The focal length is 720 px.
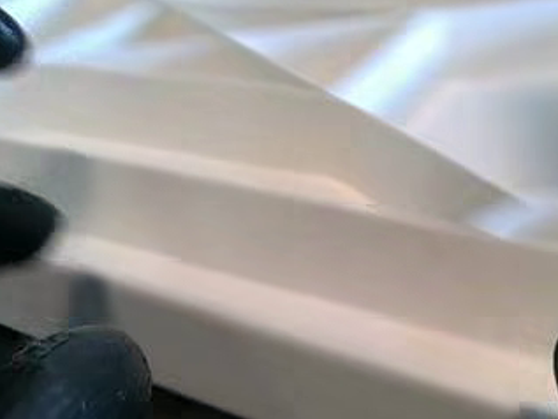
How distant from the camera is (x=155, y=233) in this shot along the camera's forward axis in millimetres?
166

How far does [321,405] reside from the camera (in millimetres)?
140

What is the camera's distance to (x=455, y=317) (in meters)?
0.130

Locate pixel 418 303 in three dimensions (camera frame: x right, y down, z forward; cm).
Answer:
(2.6, 1.8, 13.4)

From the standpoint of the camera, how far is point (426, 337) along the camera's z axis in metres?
0.131

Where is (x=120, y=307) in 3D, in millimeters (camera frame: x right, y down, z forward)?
(-35, 22, 156)

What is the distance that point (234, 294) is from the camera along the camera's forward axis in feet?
0.483

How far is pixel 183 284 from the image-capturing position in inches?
5.95

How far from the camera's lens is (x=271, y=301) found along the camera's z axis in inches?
5.68

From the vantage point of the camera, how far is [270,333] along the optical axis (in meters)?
0.136

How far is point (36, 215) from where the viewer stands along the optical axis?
0.419 ft

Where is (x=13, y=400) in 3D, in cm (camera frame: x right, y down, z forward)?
(-2.6, 1.9, 6.9)
